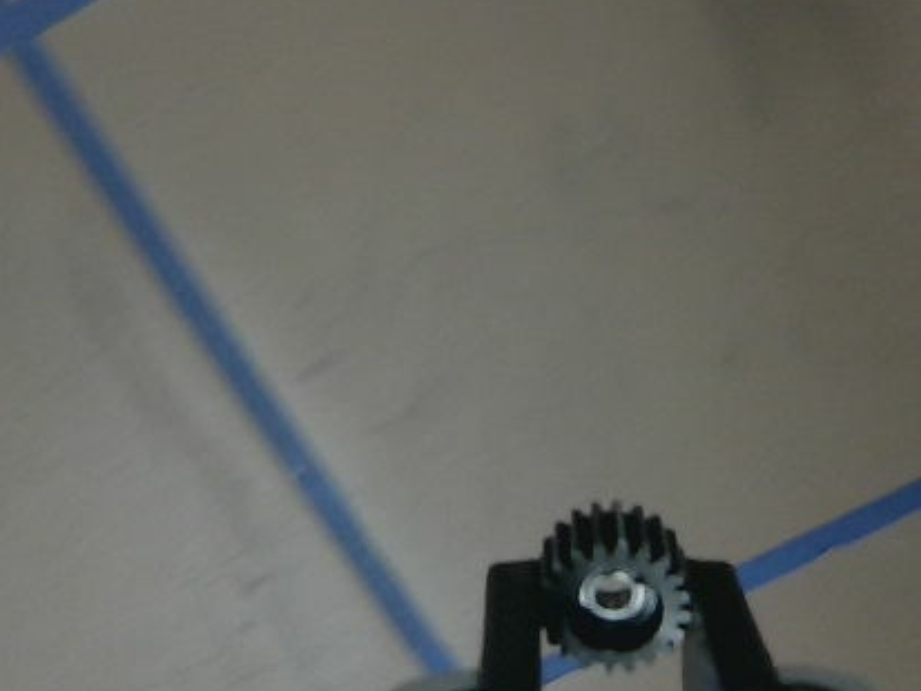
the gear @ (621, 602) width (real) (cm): 1.9
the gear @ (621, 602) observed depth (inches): 5.6
